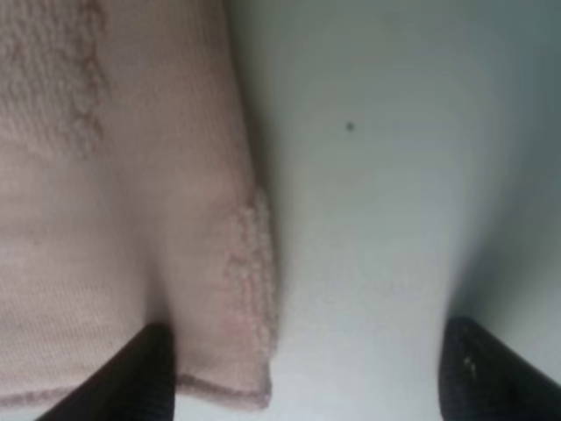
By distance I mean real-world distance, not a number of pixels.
Query: Kindly provide the distance between the spot at pixel 289,374 and the spot at pixel 513,319.
Result: Around 53 millimetres.
Query: whats closer to the camera the spot at pixel 323,386 or the spot at pixel 17,155
Result: The spot at pixel 17,155.
Query: Give the depth of the spot at pixel 181,363 relative to the camera.
Result: Around 123 millimetres.
Query: What is the distance between the spot at pixel 448,14 and the spot at pixel 323,386, measured point to point?
Result: Around 87 millimetres.
Query: Tell me whether the spot at pixel 448,14 is closer to the camera than the spot at pixel 289,374. Reply YES or NO.
Result: YES.
Query: depth from camera for the spot at pixel 306,349
Result: Around 127 millimetres.
Query: I'd like the distance from the camera to the spot at pixel 513,319.
Result: Around 120 millimetres.
